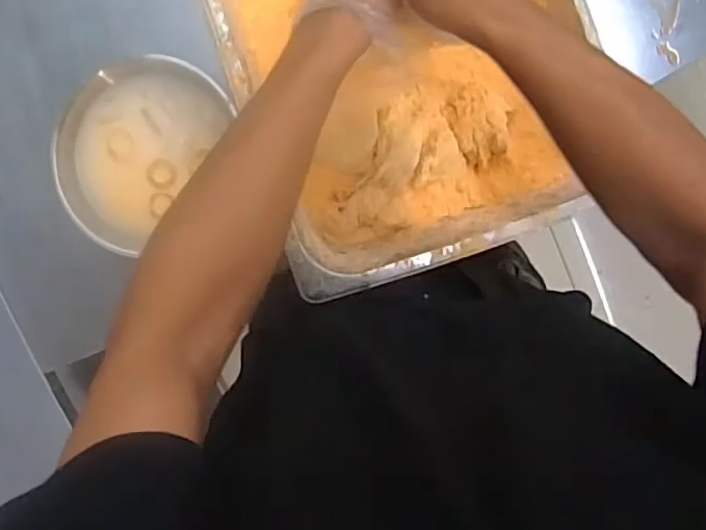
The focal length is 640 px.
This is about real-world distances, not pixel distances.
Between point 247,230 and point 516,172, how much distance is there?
37.1 centimetres

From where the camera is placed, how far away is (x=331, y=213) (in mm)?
620

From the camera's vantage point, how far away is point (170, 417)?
0.311 metres

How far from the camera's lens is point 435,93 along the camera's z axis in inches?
23.90

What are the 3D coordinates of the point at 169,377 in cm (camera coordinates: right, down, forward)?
(-9.3, 6.0, 32.1)

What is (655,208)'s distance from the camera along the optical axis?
343 mm

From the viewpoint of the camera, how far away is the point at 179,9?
633mm

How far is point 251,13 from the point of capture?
0.599m

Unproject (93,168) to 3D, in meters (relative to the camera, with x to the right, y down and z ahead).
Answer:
(-0.268, -0.097, 0.618)

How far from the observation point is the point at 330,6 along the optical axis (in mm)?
404

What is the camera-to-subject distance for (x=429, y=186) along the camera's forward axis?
2.049ft

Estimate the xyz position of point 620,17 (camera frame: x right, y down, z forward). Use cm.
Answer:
(31.8, -26.7, 65.0)

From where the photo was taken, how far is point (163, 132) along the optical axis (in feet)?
2.011
